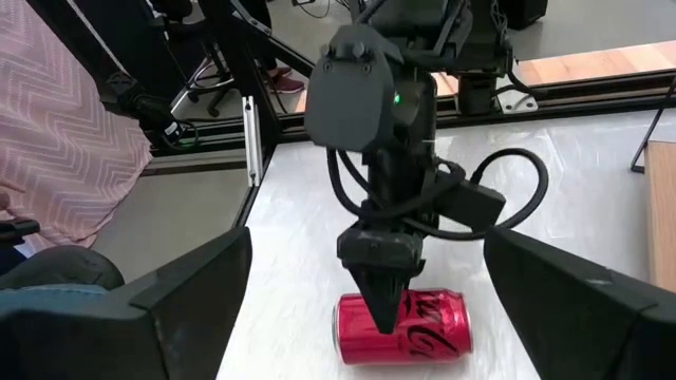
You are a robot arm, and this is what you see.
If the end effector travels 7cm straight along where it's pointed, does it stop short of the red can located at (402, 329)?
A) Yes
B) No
A) Yes
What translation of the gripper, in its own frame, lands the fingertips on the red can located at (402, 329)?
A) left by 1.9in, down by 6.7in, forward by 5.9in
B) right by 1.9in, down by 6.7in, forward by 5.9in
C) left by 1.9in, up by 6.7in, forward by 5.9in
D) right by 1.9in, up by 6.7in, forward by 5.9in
B) right by 1.9in, down by 6.7in, forward by 5.9in
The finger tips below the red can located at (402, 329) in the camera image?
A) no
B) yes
A) no
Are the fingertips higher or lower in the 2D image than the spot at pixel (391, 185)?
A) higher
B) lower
B) lower
